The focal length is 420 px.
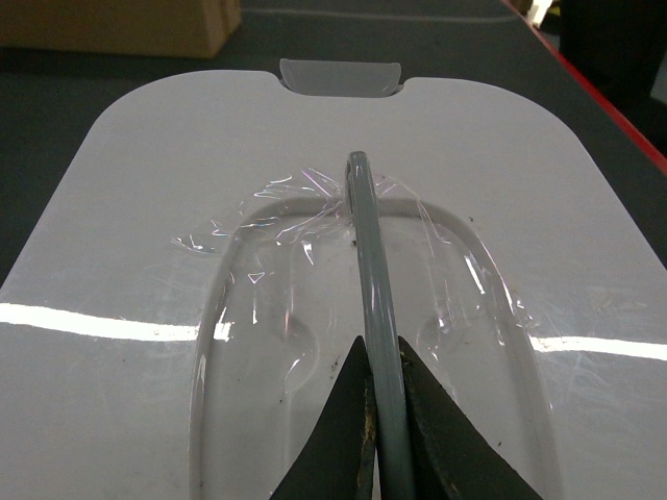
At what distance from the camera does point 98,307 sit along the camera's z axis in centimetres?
12.7

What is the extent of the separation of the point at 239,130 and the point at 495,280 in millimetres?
125

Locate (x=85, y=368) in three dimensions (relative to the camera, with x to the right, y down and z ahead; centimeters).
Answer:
(-7.0, 3.0, 11.5)

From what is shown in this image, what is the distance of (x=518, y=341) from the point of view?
129 millimetres

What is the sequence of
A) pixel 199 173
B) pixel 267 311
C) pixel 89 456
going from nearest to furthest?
pixel 89 456 → pixel 267 311 → pixel 199 173

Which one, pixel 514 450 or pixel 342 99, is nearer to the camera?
pixel 514 450

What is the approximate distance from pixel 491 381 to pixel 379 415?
60 mm

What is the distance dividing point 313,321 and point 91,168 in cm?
11.4

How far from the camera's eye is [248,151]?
17.7 centimetres

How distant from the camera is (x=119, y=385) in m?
0.113

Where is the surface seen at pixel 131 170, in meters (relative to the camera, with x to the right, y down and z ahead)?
(-0.085, -0.036, 0.170)

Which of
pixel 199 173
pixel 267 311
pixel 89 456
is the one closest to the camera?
pixel 89 456

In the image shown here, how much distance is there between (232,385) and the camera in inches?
4.68

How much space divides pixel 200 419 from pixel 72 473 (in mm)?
31

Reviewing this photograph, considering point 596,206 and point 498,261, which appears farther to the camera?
point 596,206

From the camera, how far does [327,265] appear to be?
5.67 inches

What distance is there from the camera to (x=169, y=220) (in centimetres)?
15.3

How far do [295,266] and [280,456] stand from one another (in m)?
0.060

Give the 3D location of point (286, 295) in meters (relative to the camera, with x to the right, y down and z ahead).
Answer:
(-0.018, 0.012, 0.137)

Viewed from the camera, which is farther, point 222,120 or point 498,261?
point 222,120

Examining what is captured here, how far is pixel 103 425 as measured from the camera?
0.351ft

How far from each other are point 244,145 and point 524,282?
0.124m

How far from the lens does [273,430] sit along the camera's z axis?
0.112m
